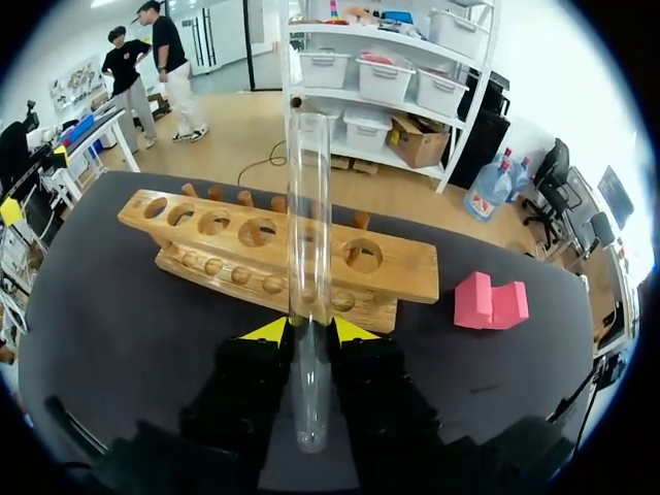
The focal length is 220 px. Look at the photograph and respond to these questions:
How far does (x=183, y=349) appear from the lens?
0.488 feet

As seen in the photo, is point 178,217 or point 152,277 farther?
point 152,277

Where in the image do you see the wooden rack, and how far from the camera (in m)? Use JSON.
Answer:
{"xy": [397, 269], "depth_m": 0.108}

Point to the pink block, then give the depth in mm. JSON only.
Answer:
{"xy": [486, 301], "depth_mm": 143}

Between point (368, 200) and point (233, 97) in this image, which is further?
point (233, 97)

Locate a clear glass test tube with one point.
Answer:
[309, 258]

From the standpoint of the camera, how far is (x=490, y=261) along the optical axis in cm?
20.9

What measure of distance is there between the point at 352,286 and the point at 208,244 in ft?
0.270

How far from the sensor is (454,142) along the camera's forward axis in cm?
117.6

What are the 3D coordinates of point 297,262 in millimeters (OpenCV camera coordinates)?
(-8, 10, 97)

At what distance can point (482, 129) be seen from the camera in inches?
40.14

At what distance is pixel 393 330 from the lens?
16.8 cm

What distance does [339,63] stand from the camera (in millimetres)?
892

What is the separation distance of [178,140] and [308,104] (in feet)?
5.195

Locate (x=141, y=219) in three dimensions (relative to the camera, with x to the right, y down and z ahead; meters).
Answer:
(-0.132, -0.016, 0.125)

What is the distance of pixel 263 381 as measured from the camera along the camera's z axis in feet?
0.201

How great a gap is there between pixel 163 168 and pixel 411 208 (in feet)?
6.924

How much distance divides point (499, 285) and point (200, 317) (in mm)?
328

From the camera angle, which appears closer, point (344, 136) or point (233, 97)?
point (344, 136)

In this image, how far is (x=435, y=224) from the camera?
1238mm
